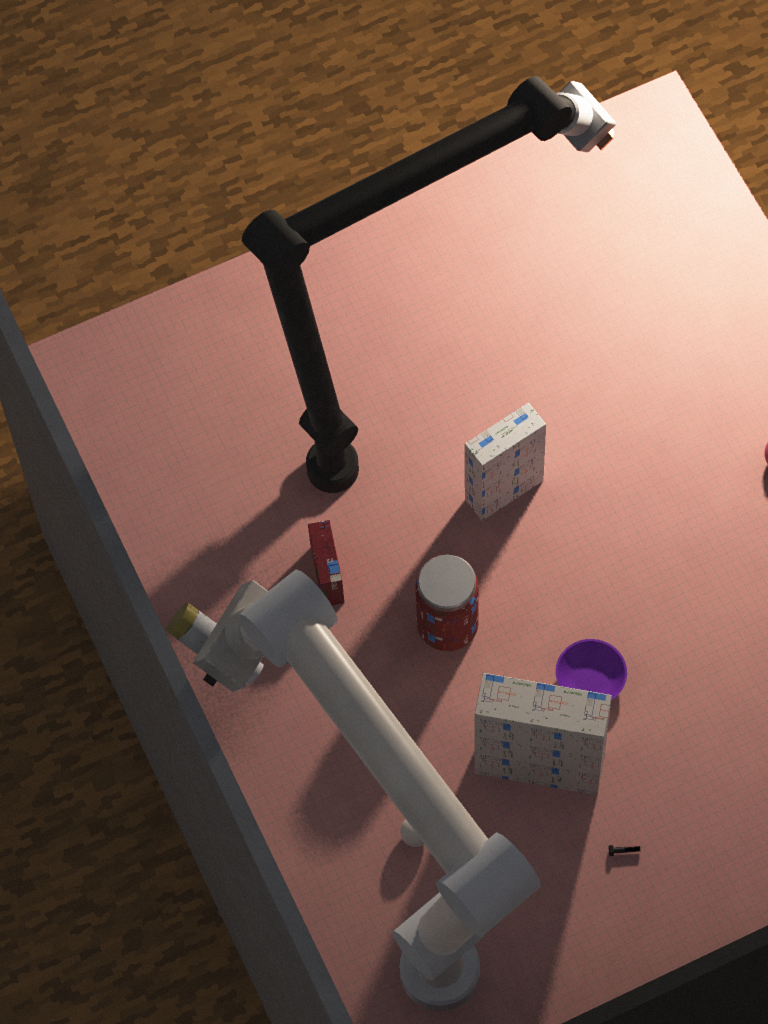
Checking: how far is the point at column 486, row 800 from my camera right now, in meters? 3.76m
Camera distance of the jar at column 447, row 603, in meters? 3.72m
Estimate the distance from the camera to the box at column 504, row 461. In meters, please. 3.80m
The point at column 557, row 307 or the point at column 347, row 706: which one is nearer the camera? the point at column 347, row 706
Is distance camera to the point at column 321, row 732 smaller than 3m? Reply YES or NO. NO
